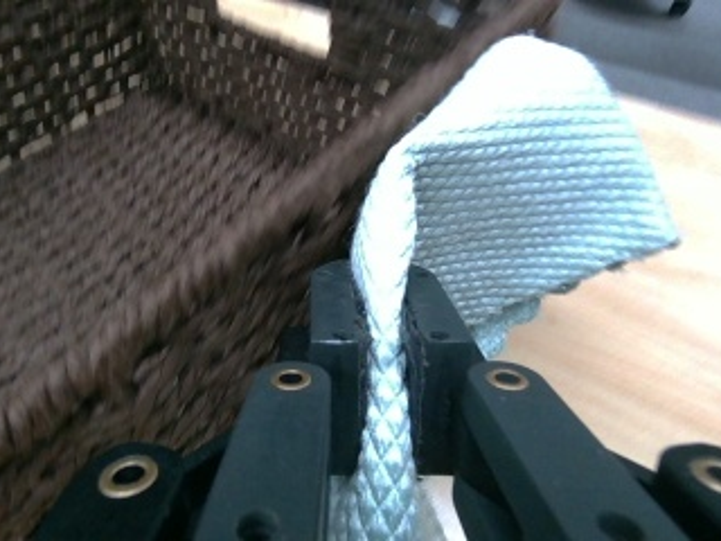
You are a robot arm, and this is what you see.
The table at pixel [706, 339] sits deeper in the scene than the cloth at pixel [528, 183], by 11 centimeters.
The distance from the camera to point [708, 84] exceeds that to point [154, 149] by 107 centimeters.
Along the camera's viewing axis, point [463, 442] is 8 centimeters out.
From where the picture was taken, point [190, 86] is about 30 centimeters away.
